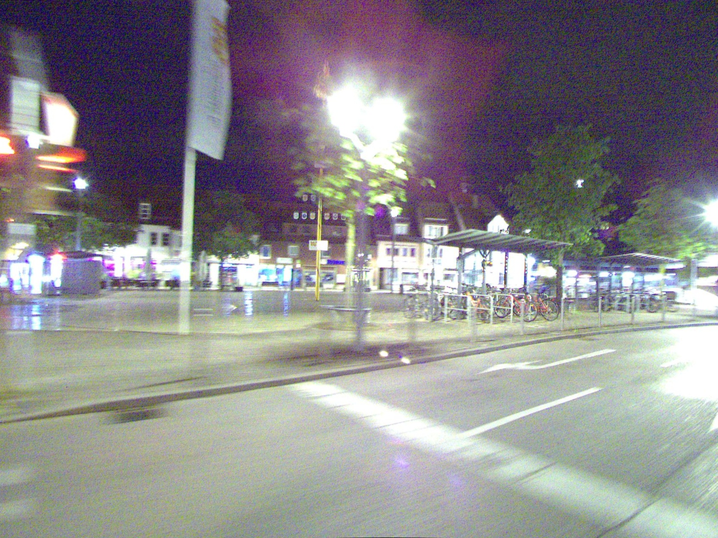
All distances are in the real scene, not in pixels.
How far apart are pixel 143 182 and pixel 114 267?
36.6ft

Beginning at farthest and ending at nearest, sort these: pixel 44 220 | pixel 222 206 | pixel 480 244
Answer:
pixel 222 206 > pixel 44 220 > pixel 480 244

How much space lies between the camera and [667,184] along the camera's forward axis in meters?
23.0

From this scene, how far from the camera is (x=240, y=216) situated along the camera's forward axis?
145 feet

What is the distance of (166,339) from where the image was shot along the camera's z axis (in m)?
9.03

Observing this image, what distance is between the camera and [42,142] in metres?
5.49

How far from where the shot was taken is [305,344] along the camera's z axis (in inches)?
337

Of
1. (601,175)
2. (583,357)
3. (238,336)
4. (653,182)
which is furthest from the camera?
(653,182)

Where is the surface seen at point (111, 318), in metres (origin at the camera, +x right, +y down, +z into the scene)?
(-7.00, 1.38, 13.12)

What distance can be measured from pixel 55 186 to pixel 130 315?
918 centimetres

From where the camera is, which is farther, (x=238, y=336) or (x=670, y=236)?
(x=670, y=236)

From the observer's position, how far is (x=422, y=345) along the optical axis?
878 cm

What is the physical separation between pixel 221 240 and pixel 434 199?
35.2 metres

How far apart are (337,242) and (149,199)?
2230 centimetres

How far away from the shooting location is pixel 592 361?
7.88 m

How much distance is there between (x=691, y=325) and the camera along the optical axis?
1418cm

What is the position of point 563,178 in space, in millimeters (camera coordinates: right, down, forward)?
(7765, -3319, 16268)

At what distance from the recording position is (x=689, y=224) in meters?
24.4

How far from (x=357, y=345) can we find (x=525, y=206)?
13515mm

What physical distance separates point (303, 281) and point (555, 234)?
41.7 m

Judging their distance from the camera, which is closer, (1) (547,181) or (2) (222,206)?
(1) (547,181)

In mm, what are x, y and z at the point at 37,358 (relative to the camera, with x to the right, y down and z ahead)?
(-5093, 1378, 7435)

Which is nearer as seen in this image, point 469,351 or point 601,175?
point 469,351
